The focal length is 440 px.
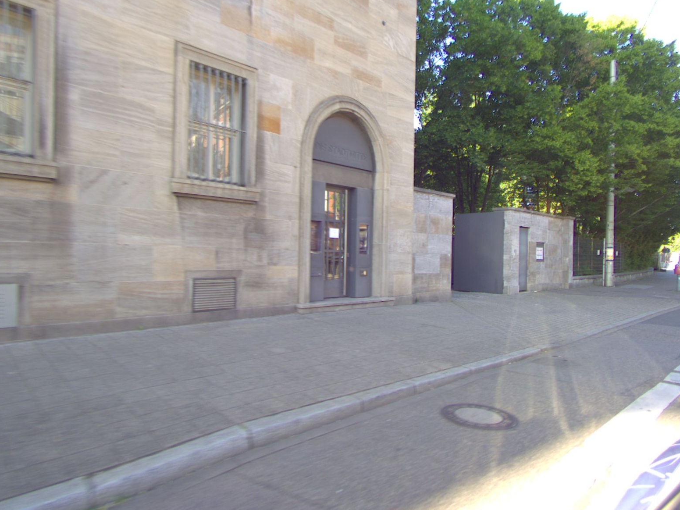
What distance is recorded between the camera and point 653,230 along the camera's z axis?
3937 centimetres

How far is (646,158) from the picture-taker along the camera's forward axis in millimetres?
22970

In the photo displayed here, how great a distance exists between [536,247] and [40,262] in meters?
17.2

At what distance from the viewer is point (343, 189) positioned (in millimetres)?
10367

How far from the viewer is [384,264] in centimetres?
1078

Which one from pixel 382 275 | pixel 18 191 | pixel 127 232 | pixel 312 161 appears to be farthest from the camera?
pixel 382 275

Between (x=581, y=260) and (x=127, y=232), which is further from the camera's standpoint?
(x=581, y=260)

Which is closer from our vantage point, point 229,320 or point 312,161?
point 229,320

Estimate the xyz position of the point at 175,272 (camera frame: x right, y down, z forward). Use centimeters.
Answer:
(-273, 28, 701)

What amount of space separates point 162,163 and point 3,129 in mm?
2122

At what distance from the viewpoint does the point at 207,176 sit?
732 cm

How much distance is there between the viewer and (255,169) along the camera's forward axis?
8.05m

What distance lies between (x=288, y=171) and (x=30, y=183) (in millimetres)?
4460

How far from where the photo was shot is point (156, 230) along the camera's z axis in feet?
22.3

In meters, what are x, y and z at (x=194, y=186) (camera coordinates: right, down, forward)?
(-2.45, -1.11, 7.15)

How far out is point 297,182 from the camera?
8846 mm

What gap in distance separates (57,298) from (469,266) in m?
14.9

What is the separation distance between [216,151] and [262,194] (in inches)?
44.4

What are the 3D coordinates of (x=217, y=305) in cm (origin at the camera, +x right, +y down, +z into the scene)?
(-218, 86, 760)

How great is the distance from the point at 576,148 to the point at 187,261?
1714 centimetres

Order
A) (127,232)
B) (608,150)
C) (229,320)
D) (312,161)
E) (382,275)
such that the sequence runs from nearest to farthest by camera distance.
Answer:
(127,232) → (229,320) → (312,161) → (382,275) → (608,150)

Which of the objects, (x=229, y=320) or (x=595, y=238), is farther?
(x=595, y=238)

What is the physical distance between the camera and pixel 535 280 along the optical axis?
18048 millimetres
